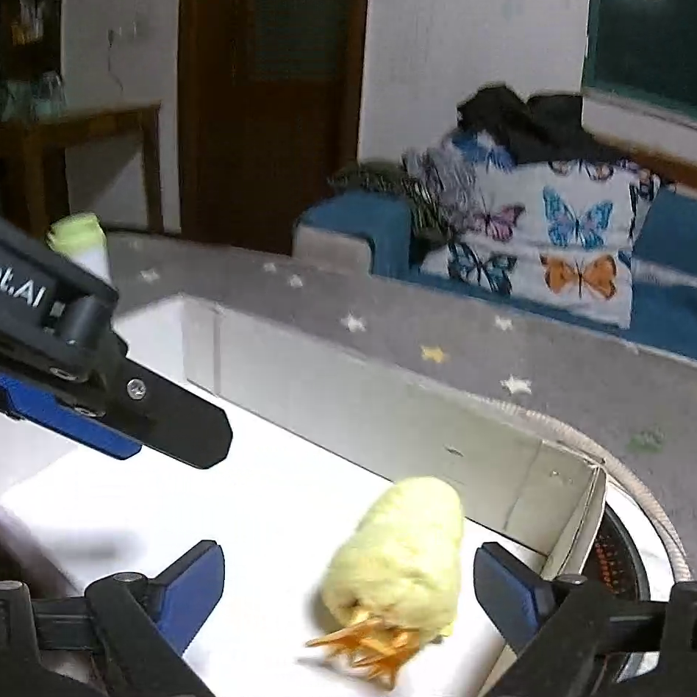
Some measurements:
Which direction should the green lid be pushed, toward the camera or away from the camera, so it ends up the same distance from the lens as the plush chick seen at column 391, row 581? Toward the camera
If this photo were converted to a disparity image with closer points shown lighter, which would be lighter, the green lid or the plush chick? The plush chick
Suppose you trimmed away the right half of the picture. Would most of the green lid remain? Yes
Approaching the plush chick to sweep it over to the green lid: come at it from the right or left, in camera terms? Right
